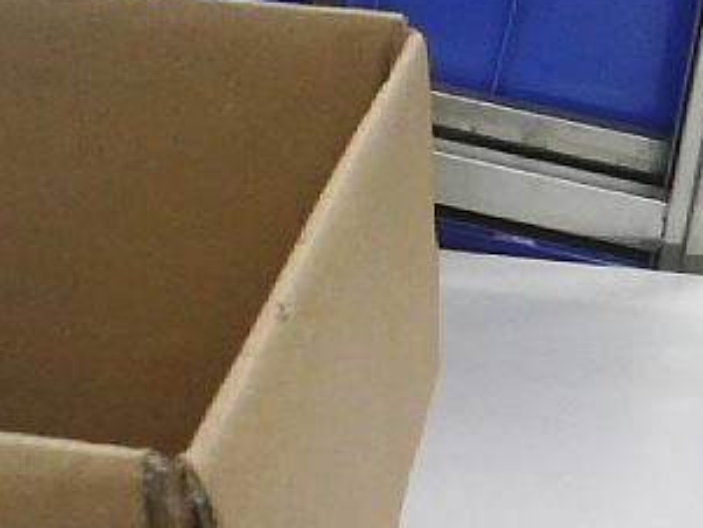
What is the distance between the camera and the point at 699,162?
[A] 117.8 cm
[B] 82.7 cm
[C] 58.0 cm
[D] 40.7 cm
[B] 82.7 cm
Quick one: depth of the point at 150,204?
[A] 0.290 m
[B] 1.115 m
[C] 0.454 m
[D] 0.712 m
[C] 0.454 m
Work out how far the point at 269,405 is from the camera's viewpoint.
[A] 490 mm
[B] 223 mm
[B] 223 mm
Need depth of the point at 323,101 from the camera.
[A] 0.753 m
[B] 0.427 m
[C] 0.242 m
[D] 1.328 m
[B] 0.427 m
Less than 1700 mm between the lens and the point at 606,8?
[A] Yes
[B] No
[A] Yes
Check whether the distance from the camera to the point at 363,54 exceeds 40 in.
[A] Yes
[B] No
[B] No
